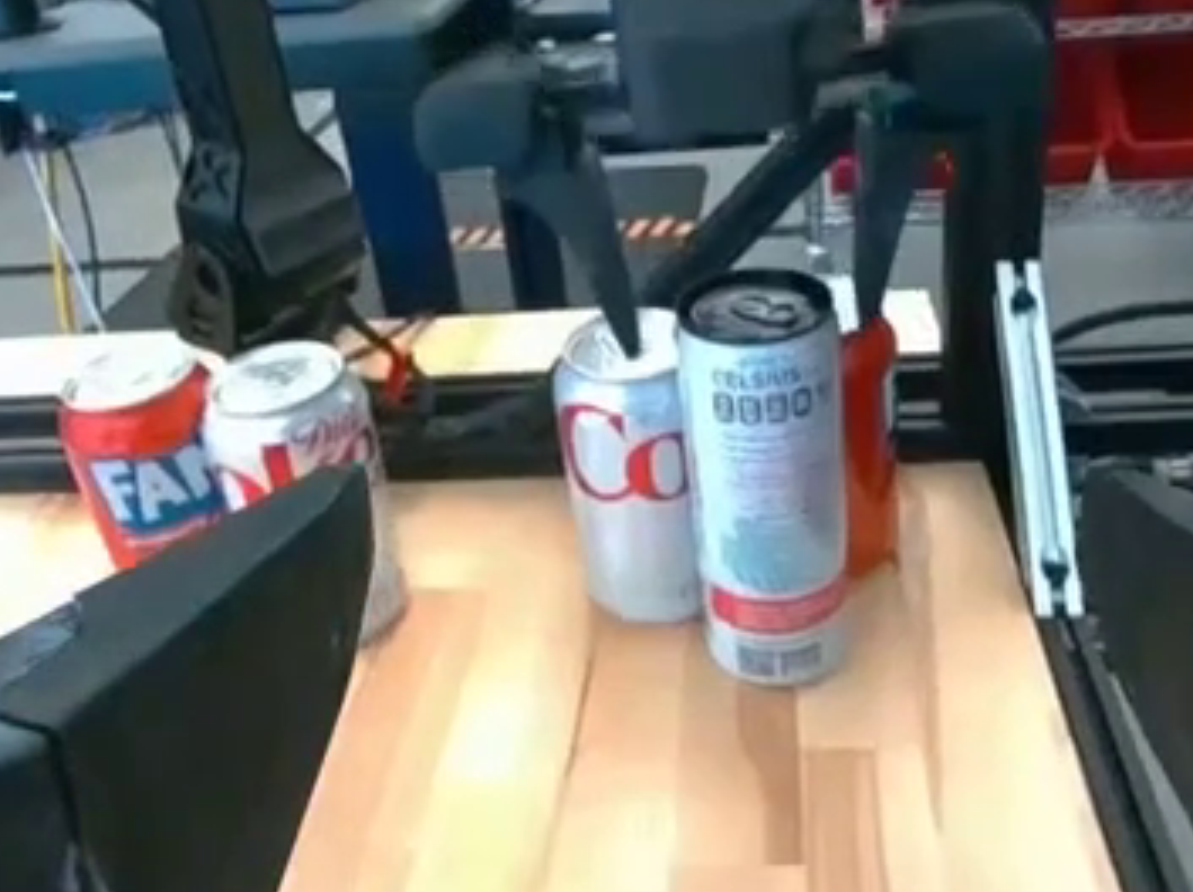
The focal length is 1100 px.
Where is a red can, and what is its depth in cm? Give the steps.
Position in the image: (136, 393)
Edge pixels: (68, 461), (202, 444)
Size in the image = √((202 - 68)² + (461 - 444)²) = 135 px
Physical size ≈ 5.5 cm
Depth = focal length · physical size / size in the image = 1100 · 5.5 / 135 = 44.8 cm
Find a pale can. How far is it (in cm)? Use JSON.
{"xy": [288, 424], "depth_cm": 41.8}
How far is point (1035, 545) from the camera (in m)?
0.454
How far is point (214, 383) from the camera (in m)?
0.434
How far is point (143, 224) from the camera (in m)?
3.363
